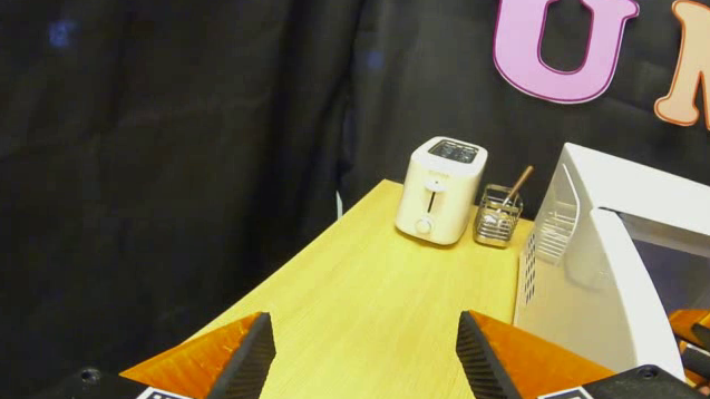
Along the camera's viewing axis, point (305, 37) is 69.2 cm out.
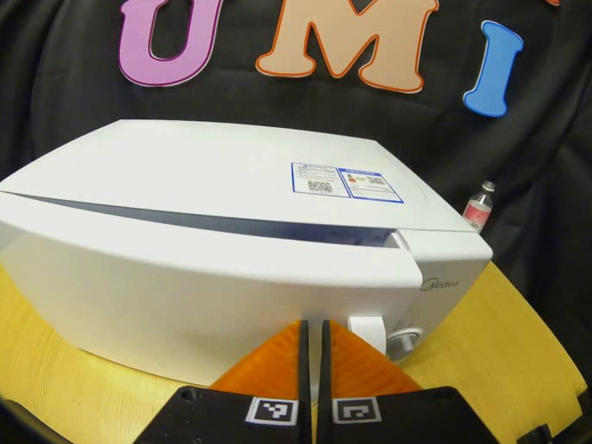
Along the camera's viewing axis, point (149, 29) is 41.7 cm out.
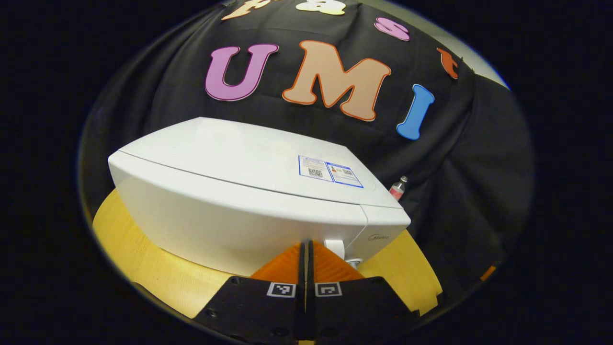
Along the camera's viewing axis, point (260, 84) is 44.5 cm out.
